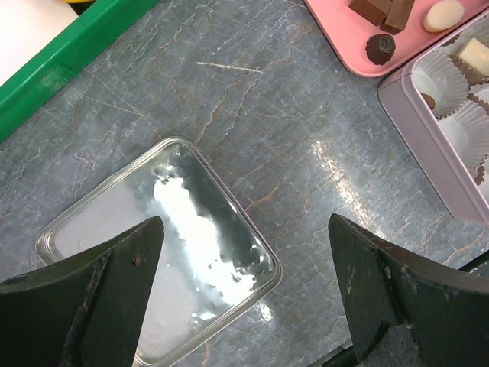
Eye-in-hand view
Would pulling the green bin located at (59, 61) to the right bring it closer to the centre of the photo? yes
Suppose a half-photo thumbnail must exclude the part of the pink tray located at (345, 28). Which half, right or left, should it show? left
